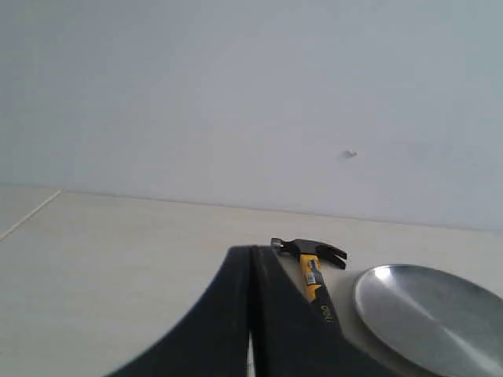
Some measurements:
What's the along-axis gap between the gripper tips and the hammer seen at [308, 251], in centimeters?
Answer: 36.2 centimeters
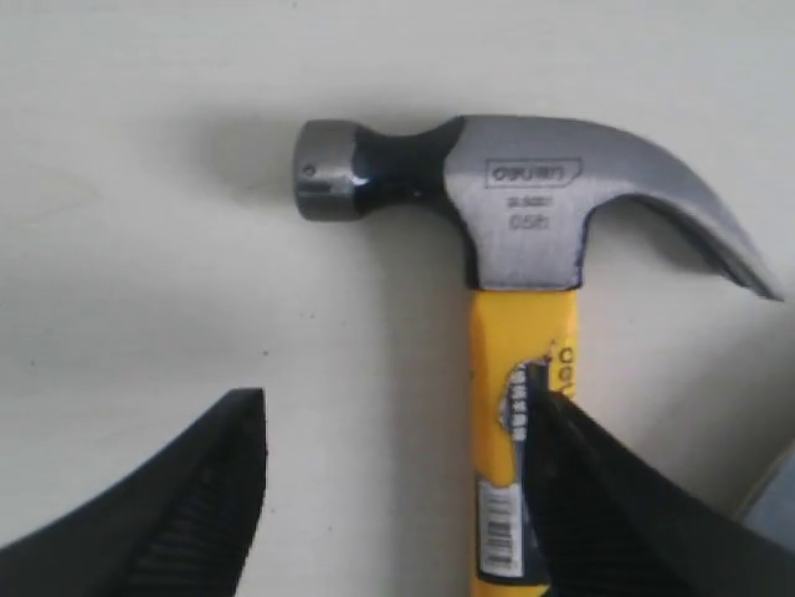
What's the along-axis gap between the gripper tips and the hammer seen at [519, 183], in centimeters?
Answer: 2.4 centimeters
